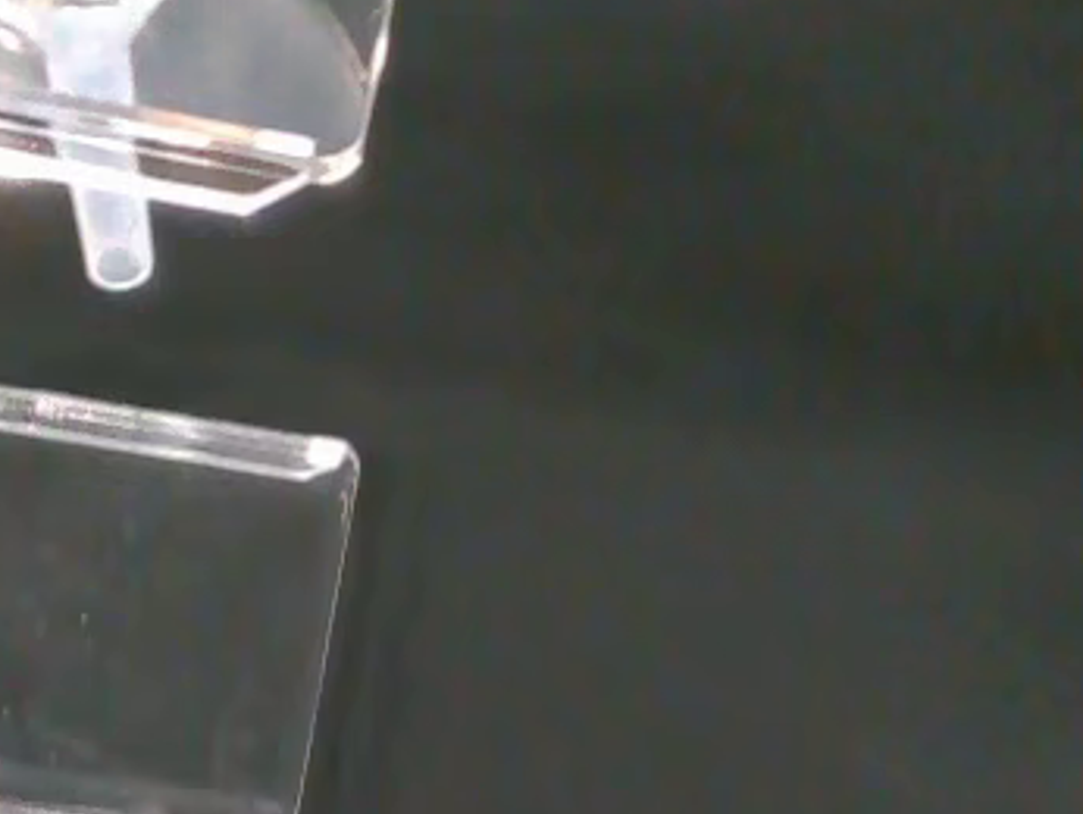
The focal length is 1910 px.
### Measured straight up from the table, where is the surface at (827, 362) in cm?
Around 0.0 centimetres.

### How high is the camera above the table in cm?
Around 34.4 centimetres.

